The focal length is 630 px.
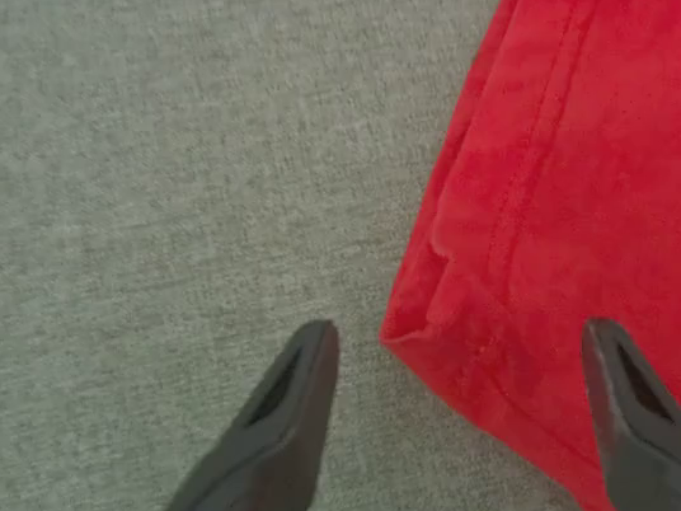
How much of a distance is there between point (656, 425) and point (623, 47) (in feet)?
0.355

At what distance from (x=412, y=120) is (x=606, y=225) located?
0.173 ft

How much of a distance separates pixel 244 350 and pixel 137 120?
0.061m

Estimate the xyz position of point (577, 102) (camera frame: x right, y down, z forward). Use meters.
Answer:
(0.056, -0.037, 0.144)

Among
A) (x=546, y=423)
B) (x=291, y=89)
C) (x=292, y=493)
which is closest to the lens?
(x=292, y=493)

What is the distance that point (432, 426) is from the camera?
13.1 cm

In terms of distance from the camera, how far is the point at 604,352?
3.47 inches

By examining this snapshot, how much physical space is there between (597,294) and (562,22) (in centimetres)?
7.0

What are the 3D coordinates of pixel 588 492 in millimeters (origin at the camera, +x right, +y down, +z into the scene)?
(49, 48, 119)

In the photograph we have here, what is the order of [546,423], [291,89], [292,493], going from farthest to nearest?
[291,89] → [546,423] → [292,493]

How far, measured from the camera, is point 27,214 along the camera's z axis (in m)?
0.156

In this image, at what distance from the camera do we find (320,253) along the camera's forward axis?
0.144 metres

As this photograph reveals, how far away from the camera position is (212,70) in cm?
16.2

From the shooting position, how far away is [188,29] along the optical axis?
0.167m

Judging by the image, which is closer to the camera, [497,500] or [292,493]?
[292,493]

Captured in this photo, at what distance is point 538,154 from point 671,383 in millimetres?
59

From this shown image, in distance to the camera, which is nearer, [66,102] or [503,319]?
[503,319]

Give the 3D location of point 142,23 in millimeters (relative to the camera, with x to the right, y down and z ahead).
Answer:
(-48, -58, 169)

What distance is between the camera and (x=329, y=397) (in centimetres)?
9.8

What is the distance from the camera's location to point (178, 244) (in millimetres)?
149

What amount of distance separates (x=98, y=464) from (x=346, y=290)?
0.059 meters

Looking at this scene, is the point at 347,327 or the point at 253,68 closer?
the point at 347,327

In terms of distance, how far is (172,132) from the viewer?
0.158 metres
